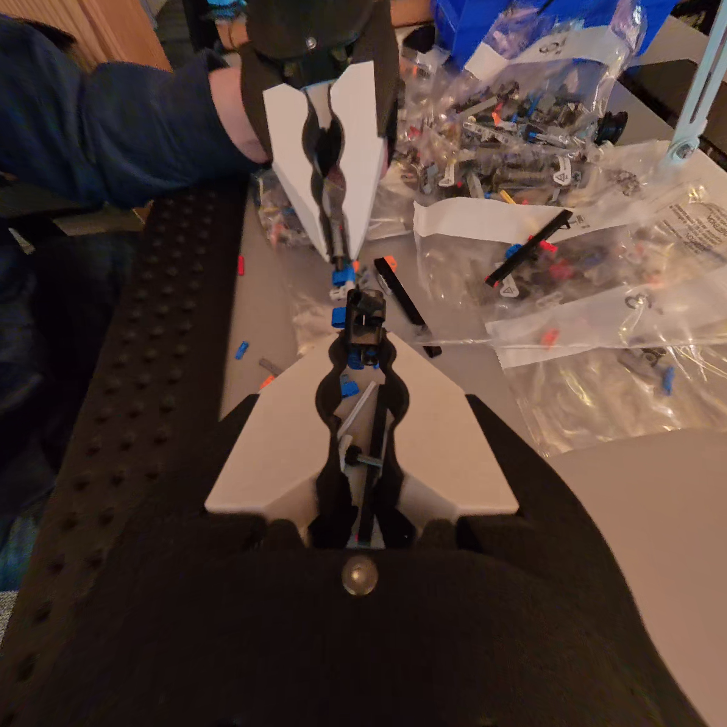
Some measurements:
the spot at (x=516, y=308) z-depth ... 9.8in
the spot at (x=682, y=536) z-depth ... 6.8in
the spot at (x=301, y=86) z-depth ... 7.2in
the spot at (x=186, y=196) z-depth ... 12.8in
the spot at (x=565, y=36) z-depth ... 13.4in
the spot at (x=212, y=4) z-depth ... 23.0in
